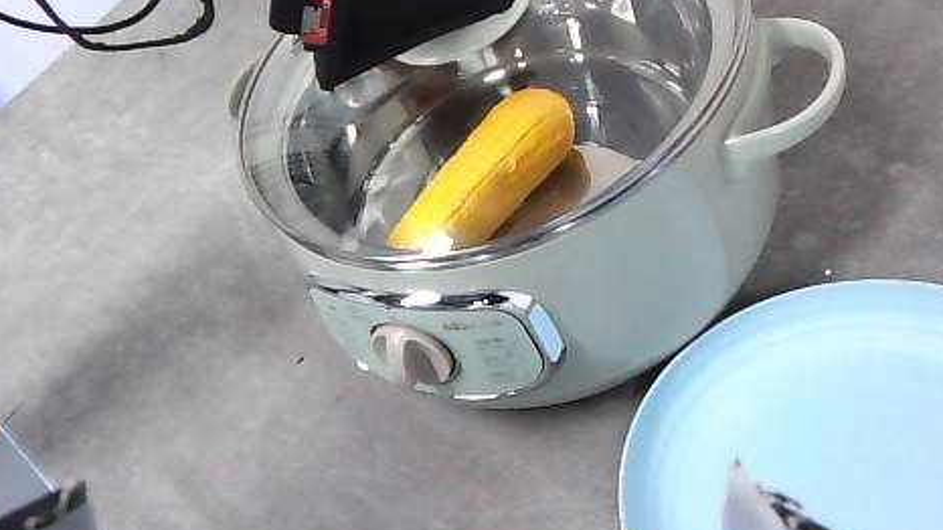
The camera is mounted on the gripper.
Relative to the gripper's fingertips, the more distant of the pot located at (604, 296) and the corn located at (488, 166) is the corn.
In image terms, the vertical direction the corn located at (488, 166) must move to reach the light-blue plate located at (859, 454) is down.
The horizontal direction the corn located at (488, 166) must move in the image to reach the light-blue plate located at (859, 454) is right.
